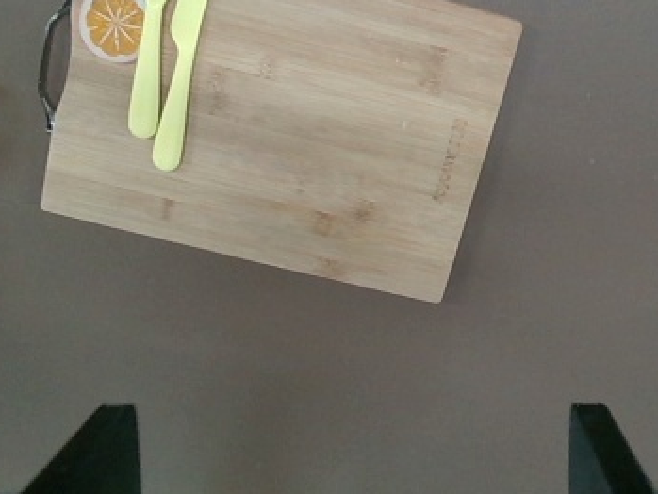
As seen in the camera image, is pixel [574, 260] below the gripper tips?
no

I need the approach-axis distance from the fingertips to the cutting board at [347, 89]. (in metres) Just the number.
0.404

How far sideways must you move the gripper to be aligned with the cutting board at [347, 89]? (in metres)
left: 0.032

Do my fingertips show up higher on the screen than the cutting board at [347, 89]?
no

